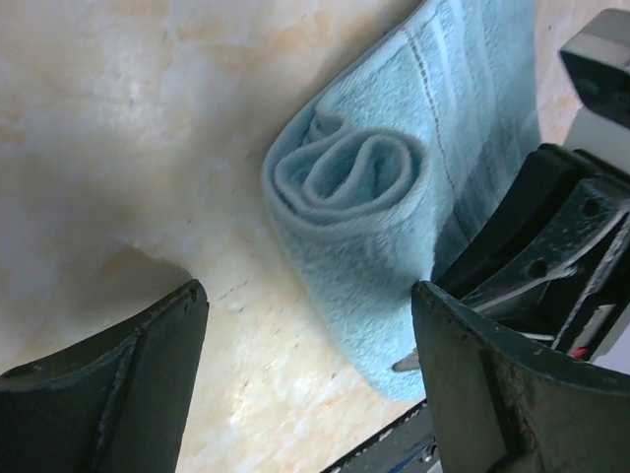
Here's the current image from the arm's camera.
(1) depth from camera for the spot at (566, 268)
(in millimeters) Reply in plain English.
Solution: The range from the camera to the spot at (566, 268) is 185 mm.
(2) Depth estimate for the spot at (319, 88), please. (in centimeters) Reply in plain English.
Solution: Along the camera's viewing axis, the spot at (319, 88) is 15.8 cm out.
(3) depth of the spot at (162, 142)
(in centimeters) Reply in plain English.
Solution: The depth of the spot at (162, 142) is 12.2 cm.
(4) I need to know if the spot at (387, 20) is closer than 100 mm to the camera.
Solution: no
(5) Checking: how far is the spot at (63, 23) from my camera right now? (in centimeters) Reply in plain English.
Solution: The z-distance from the camera to the spot at (63, 23) is 9.6 cm.
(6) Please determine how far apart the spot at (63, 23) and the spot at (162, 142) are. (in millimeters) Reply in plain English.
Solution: The spot at (63, 23) and the spot at (162, 142) are 37 mm apart.
